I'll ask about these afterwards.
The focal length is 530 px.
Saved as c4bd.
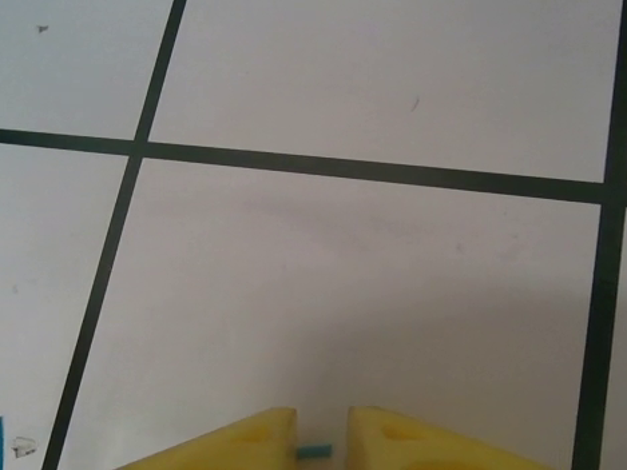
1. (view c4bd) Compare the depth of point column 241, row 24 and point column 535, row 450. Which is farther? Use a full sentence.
From the camera's viewpoint, the farther of point column 241, row 24 and point column 535, row 450 is point column 241, row 24.
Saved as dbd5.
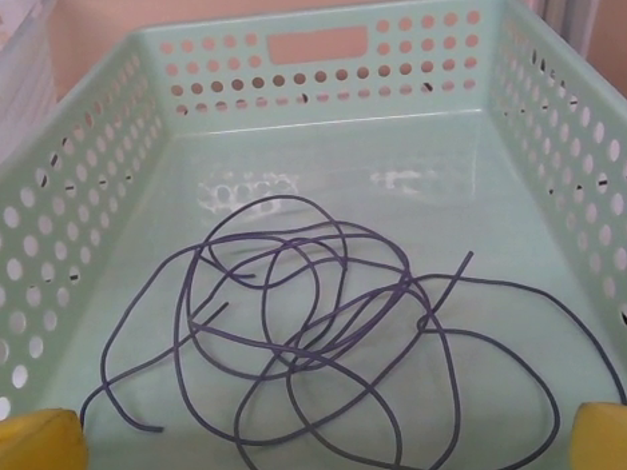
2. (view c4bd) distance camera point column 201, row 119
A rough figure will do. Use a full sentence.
Measured from the camera, point column 201, row 119 is 5 inches away.
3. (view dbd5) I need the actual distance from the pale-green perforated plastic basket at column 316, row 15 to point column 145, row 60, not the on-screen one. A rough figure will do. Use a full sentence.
Measured point to point, the pale-green perforated plastic basket at column 316, row 15 and point column 145, row 60 are 5 inches apart.
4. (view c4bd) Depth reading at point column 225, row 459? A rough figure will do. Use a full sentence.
Point column 225, row 459 has a depth from the camera of 3 inches.
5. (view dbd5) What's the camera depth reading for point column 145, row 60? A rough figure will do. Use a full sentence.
Point column 145, row 60 sits 14 inches from the camera.
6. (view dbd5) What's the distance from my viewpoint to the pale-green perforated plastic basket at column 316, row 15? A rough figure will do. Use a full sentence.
The distance from the camera to the pale-green perforated plastic basket at column 316, row 15 comes out to 13 inches.
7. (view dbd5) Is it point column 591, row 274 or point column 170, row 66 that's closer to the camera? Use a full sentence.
Comparing point column 591, row 274 and point column 170, row 66, the smaller distance from the camera belongs to point column 591, row 274.
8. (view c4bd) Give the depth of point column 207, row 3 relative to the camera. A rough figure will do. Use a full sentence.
The scene depth at point column 207, row 3 is 5 inches.
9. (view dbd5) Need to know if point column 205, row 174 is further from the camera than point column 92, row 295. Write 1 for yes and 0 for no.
1
